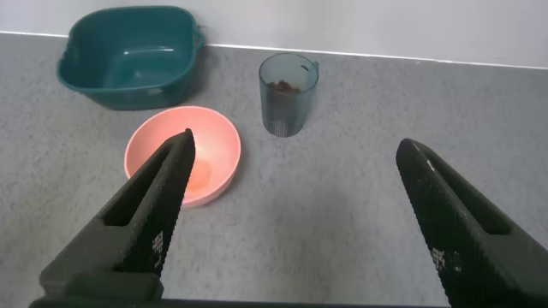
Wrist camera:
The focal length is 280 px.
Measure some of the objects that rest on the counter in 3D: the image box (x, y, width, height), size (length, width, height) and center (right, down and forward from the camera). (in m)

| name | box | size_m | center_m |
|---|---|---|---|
| transparent gray cup | [259, 53, 60, 84] | [0.083, 0.080, 0.105] | [0.021, -0.084, 0.436] |

